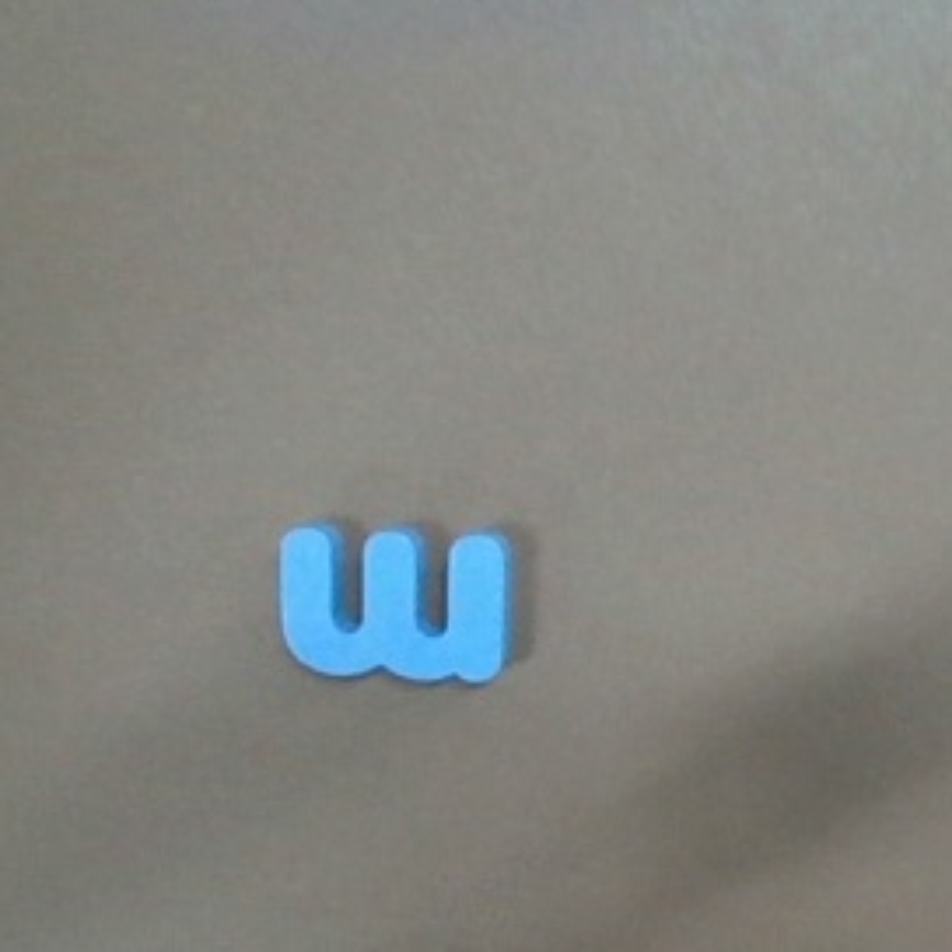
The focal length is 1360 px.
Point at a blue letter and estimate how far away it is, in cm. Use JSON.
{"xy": [341, 638], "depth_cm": 21.9}
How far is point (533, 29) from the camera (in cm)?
20.3
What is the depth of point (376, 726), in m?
0.23
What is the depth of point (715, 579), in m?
0.22
